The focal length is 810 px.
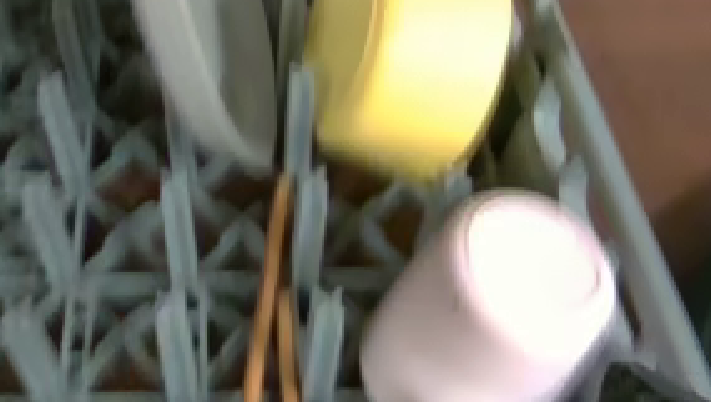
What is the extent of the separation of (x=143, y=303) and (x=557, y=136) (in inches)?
7.57

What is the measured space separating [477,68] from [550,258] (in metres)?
0.078

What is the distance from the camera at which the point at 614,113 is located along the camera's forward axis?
0.466 meters

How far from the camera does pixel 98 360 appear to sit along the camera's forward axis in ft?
1.104

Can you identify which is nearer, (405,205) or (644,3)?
(405,205)

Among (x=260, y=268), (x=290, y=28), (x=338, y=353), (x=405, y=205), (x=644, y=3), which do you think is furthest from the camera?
(x=644, y=3)

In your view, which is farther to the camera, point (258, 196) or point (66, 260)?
point (258, 196)

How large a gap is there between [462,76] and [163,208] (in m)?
0.140

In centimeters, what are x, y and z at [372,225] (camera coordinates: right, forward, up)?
(0.7, 39.0, -1.1)

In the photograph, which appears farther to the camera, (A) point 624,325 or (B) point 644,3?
(B) point 644,3

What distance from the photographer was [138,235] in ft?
1.237

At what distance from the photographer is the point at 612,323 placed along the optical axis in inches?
12.12

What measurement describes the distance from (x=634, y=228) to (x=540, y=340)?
6.0cm

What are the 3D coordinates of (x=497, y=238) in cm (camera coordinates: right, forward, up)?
(4.6, 28.5, -1.2)

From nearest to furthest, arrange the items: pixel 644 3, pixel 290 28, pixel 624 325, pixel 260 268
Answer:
pixel 624 325
pixel 260 268
pixel 290 28
pixel 644 3

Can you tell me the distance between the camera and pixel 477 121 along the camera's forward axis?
32.5 cm

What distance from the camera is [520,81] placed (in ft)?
1.268

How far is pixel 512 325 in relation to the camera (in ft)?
0.884

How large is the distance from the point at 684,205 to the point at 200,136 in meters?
0.253

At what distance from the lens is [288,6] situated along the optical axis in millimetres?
460

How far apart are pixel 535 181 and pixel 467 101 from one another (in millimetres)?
65

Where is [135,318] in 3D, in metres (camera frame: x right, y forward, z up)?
(-0.098, 0.356, -0.052)

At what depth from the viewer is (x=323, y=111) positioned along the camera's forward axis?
1.163 ft
